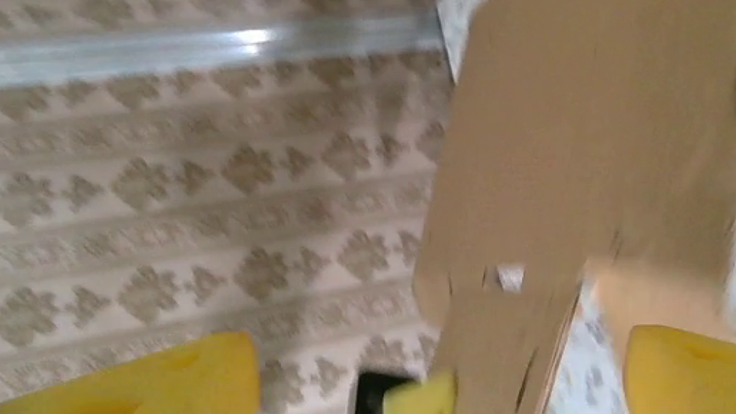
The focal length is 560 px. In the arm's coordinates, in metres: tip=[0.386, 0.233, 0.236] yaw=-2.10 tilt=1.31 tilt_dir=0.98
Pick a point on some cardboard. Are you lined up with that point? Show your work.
Cardboard: at (584, 160)
Going straight down, the gripper lands: right of the picture
Gap right in the picture ≈ -0.096 m
Gap up in the picture ≈ -0.013 m
Picture right, in the arm's axes = (cos(yaw), sin(yaw)) = (cos(-2.10), sin(-2.10)) = (-0.505, -0.863)
Picture up, in the arm's axes = (-sin(yaw), cos(yaw)) = (0.863, -0.505)
Move = gap right × picture right + gap up × picture up = -0.096 × (-0.505, -0.863) + (-0.013) × (0.863, -0.505) = (0.037, 0.089) m
New position = tip + move = (0.386, 0.233) + (0.037, 0.089) = (0.423, 0.322) m
Distance to move = √(0.037² + 0.089²) = 0.096 m
Lined up (within 0.02 m)? 0.096 ≥ 0.02, so no
